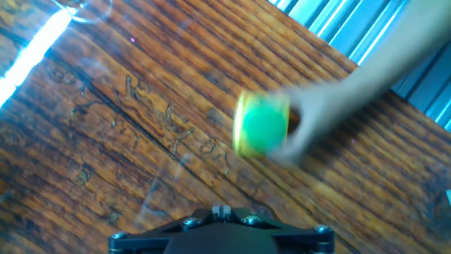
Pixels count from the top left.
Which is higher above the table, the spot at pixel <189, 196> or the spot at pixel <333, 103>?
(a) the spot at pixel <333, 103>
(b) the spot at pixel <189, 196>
(a) the spot at pixel <333, 103>
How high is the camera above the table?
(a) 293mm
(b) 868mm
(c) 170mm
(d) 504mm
(d) 504mm
